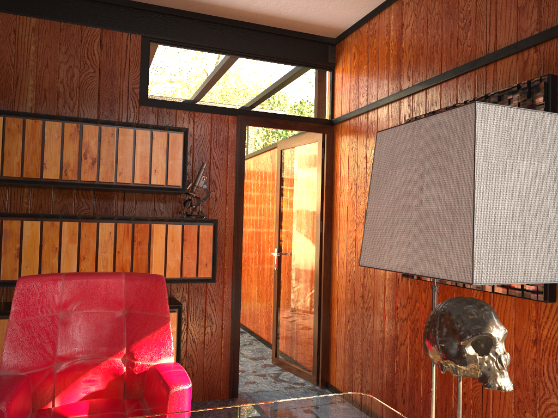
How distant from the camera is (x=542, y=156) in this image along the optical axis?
0.77 m

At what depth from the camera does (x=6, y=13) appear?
9.28 feet

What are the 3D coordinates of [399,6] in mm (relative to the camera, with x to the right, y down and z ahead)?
(714, -1206, 2871)

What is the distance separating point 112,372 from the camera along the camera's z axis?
194 cm

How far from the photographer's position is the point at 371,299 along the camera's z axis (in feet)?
9.95

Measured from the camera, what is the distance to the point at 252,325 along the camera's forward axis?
205 inches

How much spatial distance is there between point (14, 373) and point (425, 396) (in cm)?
192

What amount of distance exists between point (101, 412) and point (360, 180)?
6.86 feet

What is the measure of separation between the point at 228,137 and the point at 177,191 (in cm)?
63

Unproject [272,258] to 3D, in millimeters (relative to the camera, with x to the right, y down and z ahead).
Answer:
(-66, 479, 4698)

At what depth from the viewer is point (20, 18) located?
2855 mm

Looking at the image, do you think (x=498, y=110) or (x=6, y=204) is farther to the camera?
(x=6, y=204)

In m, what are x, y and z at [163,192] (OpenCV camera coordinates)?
(-0.71, -0.10, 2.96)

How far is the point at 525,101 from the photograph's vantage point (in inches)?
76.4

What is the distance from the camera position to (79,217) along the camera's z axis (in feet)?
8.77

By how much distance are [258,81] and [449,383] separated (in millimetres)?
2270

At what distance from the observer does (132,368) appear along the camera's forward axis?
191cm

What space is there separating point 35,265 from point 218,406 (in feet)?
4.70

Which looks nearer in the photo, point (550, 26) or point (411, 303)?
point (550, 26)

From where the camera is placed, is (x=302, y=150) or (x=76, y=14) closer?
(x=76, y=14)

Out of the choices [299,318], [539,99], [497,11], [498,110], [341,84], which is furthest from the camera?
[299,318]

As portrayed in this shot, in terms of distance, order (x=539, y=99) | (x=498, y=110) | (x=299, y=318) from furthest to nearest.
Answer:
(x=299, y=318) → (x=539, y=99) → (x=498, y=110)

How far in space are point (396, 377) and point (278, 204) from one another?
1.83 metres
